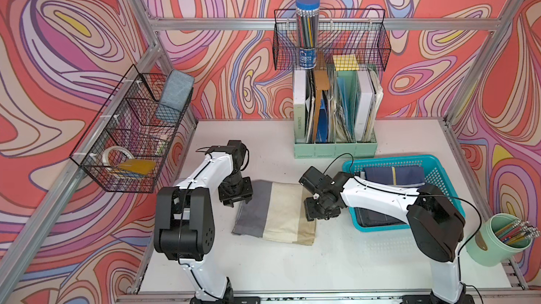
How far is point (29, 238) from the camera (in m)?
0.509
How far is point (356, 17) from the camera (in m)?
0.920
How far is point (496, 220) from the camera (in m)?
0.782
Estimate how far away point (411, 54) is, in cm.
102.7
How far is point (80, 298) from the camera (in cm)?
65.2
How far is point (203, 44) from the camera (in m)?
0.982
